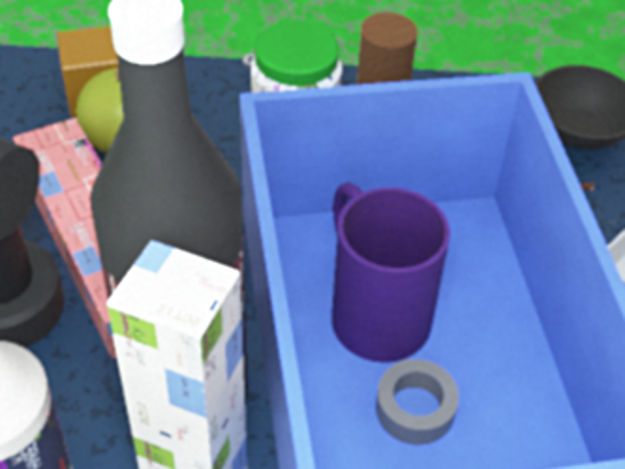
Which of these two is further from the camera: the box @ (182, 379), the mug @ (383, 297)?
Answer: mug
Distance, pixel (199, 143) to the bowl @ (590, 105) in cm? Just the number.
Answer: 46.4
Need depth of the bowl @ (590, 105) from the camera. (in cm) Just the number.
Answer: 84.5
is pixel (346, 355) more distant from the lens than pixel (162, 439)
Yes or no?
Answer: yes
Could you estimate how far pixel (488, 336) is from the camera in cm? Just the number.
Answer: 69.2
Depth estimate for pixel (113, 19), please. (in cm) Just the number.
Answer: 42.8
